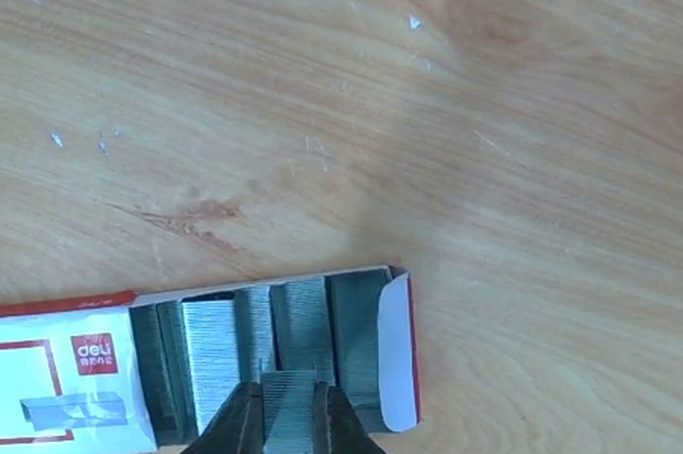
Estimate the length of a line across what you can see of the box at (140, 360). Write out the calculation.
Physical span ≈ 3.9 cm
Endpoints: (134, 292), (148, 451)
Span in the image = √((148 - 134)² + (451 - 292)²) = 160 px
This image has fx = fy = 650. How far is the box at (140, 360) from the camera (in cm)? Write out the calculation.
Depth = focal length · physical span / span in the image = 650 · 3.9 / 160 = 15.8 cm
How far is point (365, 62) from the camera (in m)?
0.14
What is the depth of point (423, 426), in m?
0.17
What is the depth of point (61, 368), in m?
0.15
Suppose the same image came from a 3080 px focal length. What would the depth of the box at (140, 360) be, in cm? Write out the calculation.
Depth = focal length · physical span / span in the image = 3080 · 3.9 / 160 = 75.1 cm
